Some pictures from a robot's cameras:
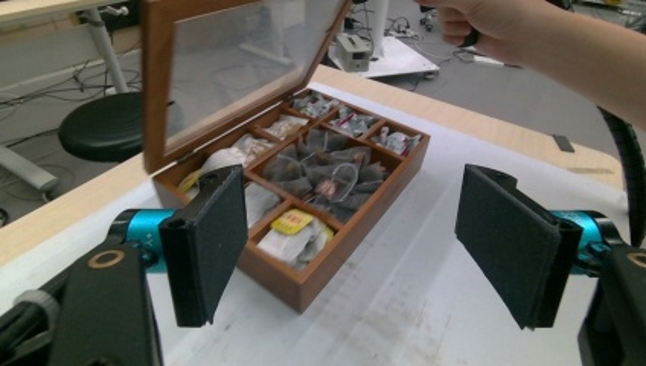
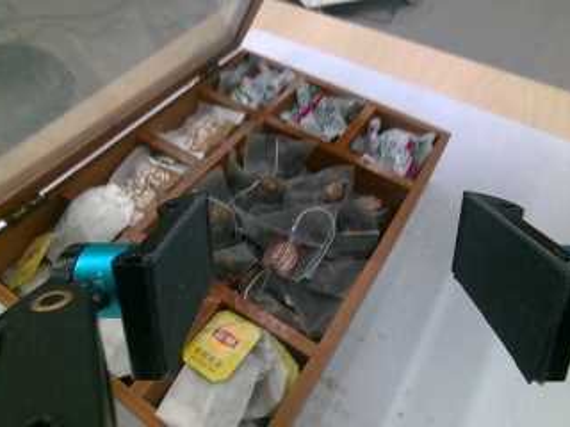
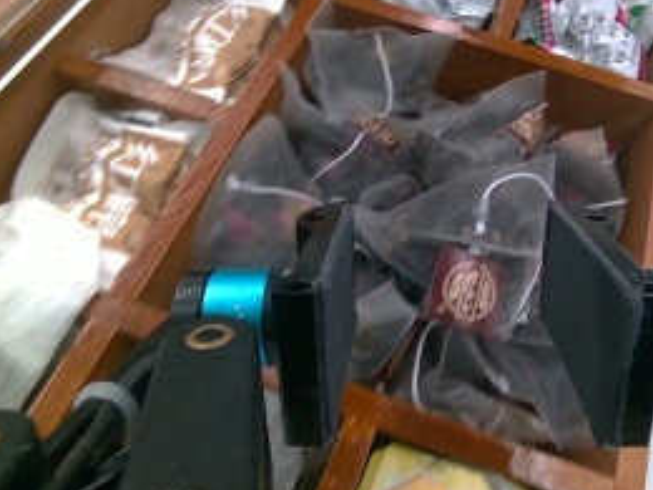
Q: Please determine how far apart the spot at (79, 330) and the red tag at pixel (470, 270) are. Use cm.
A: 9.6
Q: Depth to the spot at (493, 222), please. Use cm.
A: 14.3
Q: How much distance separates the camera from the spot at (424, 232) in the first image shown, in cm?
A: 36.0
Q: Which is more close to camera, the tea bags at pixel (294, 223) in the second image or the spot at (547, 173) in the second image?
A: tea bags at pixel (294, 223) in the second image
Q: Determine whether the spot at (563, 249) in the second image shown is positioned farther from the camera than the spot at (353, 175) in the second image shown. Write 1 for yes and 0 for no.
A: 0
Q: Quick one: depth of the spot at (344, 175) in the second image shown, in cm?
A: 25.3
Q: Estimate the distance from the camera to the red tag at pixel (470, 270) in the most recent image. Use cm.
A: 14.2
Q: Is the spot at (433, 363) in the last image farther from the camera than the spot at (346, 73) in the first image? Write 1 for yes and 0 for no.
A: 0
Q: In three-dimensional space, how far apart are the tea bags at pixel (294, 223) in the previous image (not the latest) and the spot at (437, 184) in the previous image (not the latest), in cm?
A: 15.8
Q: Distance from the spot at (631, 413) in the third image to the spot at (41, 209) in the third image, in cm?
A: 13.8
